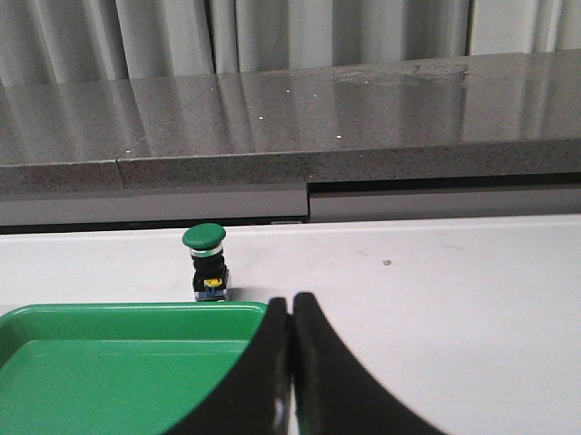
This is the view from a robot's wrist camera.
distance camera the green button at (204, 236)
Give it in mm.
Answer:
390 millimeters
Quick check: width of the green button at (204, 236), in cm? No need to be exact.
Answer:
4 centimeters
